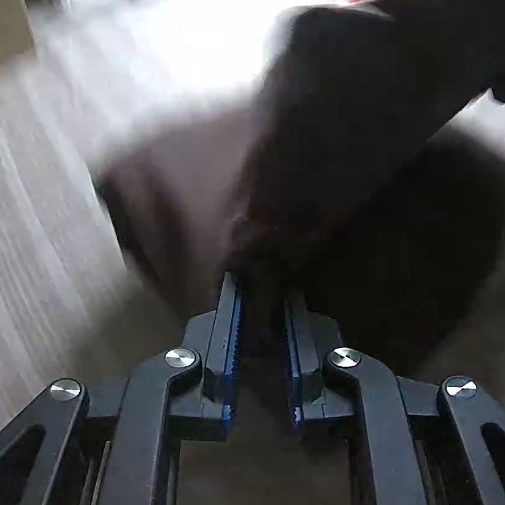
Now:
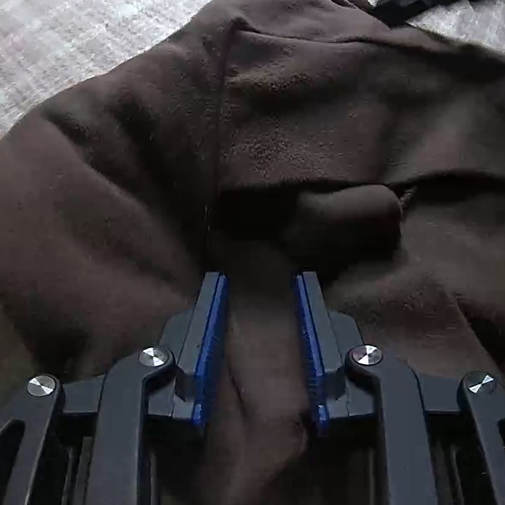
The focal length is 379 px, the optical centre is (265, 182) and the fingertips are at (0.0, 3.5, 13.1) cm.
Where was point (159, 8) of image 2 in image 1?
[242, 73]
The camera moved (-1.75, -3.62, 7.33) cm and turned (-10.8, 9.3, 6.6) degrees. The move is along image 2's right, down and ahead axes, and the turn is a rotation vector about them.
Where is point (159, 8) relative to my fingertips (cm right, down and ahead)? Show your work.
Same point in image 1: (242, 73)
Lens distortion: too large to triangulate
Estimated depth ≈ 22.9 cm
Right of the camera ≈ -7.2 cm
Down from the camera ≈ -11.7 cm
From the fingertips = (right, down, depth) − fingertips = (-7.2, -11.7, 22.9) − (0.0, 3.5, 13.1) = (-7.2, -15.2, 9.8) cm
Would closing now pinch that exact spot? no
